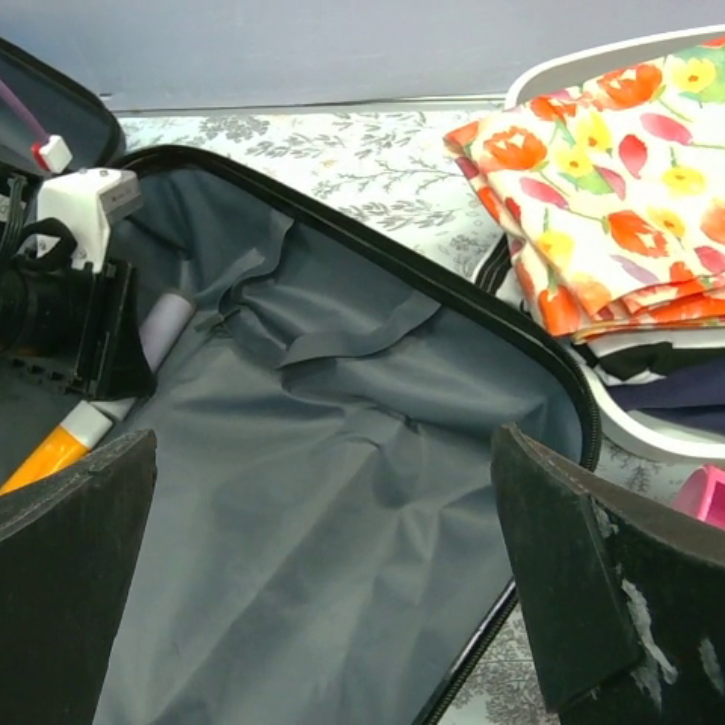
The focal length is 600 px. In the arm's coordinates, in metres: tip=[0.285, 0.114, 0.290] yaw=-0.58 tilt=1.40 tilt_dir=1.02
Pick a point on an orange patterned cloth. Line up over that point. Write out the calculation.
Orange patterned cloth: at (645, 188)
Going straight down, the gripper lands at: (400, 603)
Gap right in the image ≈ 0.166 m
Gap up in the image ≈ 0.209 m
Image right, in the arm's axes = (cos(yaw), sin(yaw)) = (cos(-0.58), sin(-0.58)) = (0.836, -0.548)
Image up, in the arm's axes = (-sin(yaw), cos(yaw)) = (0.548, 0.836)
Move = gap right * image right + gap up * image up = 0.166 * (0.836, -0.548) + 0.209 * (0.548, 0.836) = (0.253, 0.084) m
New position = tip + move = (0.285, 0.114) + (0.253, 0.084) = (0.538, 0.198) m
Length of the move = sqrt(0.253^2 + 0.084^2) = 0.267 m
Already lined up (within 0.02 m)? 0.267 >= 0.02, so no
